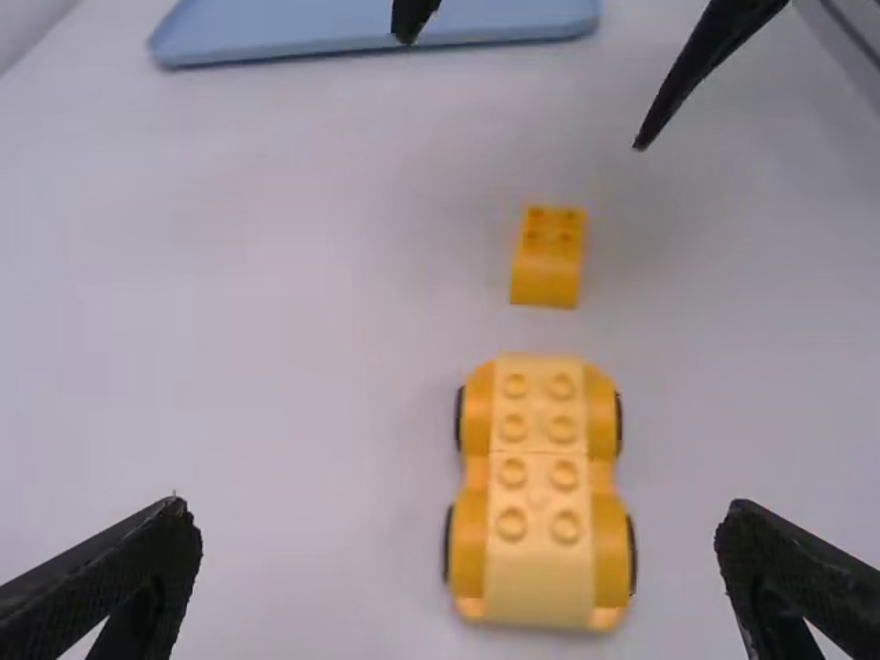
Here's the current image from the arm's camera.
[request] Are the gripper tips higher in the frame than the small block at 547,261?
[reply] No.
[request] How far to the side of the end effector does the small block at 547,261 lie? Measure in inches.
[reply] Looks like 1.7 inches right.
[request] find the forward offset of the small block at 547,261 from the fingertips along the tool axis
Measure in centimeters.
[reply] The small block at 547,261 is 16.5 centimeters ahead.
